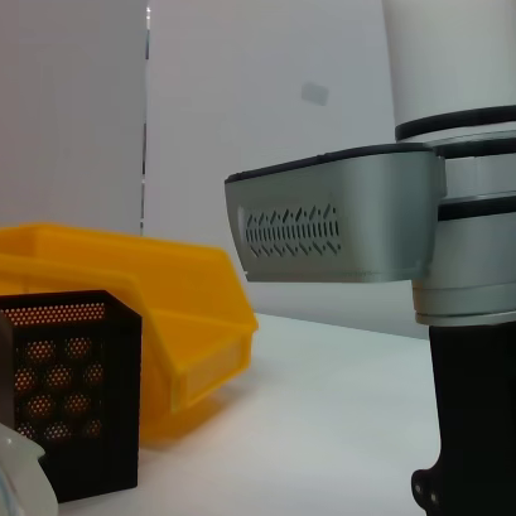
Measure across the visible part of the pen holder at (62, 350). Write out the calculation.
Real size: about 12.9 cm
Opposite edges: (64, 293), (64, 501)
Size in pixels = 501 - 293 = 208 px
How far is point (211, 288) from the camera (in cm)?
63.3
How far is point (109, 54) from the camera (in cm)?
81.6
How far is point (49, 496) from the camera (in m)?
0.35
